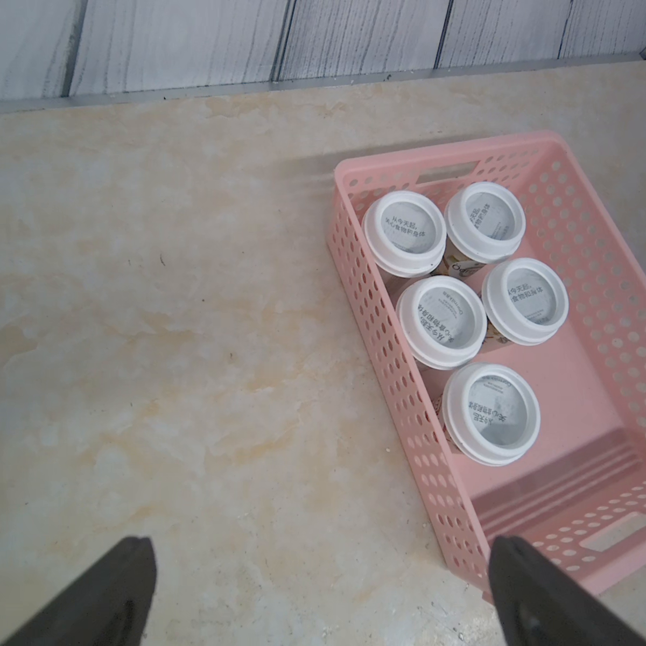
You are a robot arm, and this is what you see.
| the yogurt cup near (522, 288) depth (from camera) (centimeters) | 29.8 |
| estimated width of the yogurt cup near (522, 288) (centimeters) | 7.0 |
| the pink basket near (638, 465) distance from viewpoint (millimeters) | 347 |
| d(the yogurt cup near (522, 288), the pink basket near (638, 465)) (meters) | 0.213 |
